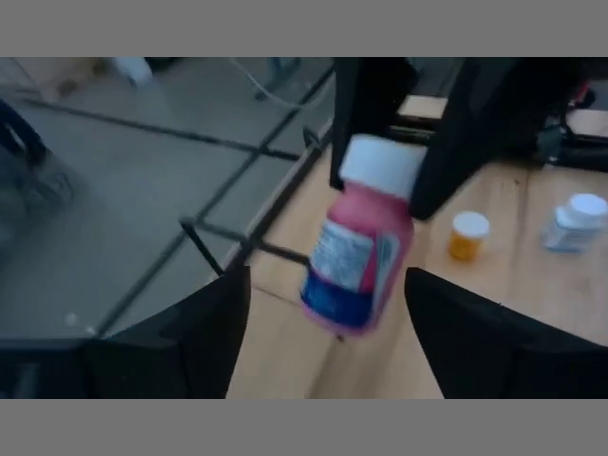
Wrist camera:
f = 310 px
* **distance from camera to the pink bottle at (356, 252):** 0.11 meters.
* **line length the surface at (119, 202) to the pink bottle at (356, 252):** 2.41 meters.
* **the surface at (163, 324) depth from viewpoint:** 0.06 meters.
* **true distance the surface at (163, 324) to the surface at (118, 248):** 2.11 meters.
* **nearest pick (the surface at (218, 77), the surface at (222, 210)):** The surface at (222, 210).
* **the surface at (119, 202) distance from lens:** 2.13 meters.
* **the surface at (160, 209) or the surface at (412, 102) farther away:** The surface at (160, 209).
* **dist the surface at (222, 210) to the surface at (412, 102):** 1.40 meters.
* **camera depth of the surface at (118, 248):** 1.85 meters.
